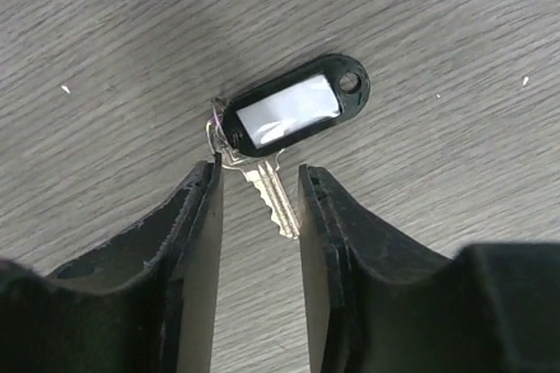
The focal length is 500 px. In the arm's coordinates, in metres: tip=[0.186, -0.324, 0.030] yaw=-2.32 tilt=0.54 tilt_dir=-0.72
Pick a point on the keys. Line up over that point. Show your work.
Keys: at (247, 152)
Going straight down, the gripper lands at: (263, 159)
Gap right in the image ≈ -0.005 m
Gap up in the image ≈ 0.002 m
Image right, in the arm's axes = (cos(yaw), sin(yaw)) = (cos(-2.32), sin(-2.32)) = (-0.681, -0.732)
Image up, in the arm's axes = (-sin(yaw), cos(yaw)) = (0.732, -0.681)
Move = gap right × image right + gap up × image up = -0.005 × (-0.681, -0.732) + 0.002 × (0.732, -0.681) = (0.005, 0.002) m
Goal = tip + move = (0.186, -0.324) + (0.005, 0.002) = (0.191, -0.322) m
Length of the move = √(0.005² + 0.002²) = 0.005 m
Lined up before moving (within 0.02 m)? 0.005 < 0.02, so yes
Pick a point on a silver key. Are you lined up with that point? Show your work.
Silver key: at (271, 194)
Going straight down, the gripper lands at: (263, 159)
Gap right in the image ≈ 0.003 m
Gap up in the image ≈ -0.015 m
Image right, in the arm's axes = (cos(yaw), sin(yaw)) = (cos(-2.32), sin(-2.32)) = (-0.681, -0.732)
Image up, in the arm's axes = (-sin(yaw), cos(yaw)) = (0.732, -0.681)
Move = gap right × image right + gap up × image up = 0.003 × (-0.681, -0.732) + (-0.015) × (0.732, -0.681) = (-0.013, 0.008) m
Goal = tip + move = (0.186, -0.324) + (-0.013, 0.008) = (0.173, -0.316) m
Length of the move = √((-0.013)² + 0.008²) = 0.015 m
Lined up (within 0.02 m)? 0.015 < 0.02, so yes
